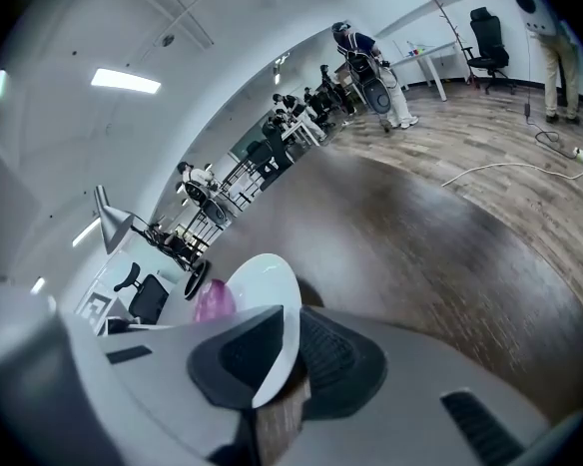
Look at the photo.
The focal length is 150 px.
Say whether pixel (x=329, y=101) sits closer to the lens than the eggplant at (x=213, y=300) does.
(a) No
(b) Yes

(a) No

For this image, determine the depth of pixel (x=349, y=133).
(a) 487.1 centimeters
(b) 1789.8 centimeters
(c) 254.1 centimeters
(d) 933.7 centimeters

(c) 254.1 centimeters

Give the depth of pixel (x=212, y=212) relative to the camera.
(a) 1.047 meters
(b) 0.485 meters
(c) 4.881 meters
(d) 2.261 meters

(d) 2.261 meters

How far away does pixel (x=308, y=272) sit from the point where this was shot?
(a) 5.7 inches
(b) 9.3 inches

(a) 5.7 inches

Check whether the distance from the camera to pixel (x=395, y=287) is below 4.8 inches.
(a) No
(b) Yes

(b) Yes

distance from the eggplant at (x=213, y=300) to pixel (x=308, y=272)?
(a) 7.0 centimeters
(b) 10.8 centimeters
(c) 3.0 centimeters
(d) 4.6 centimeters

(b) 10.8 centimeters

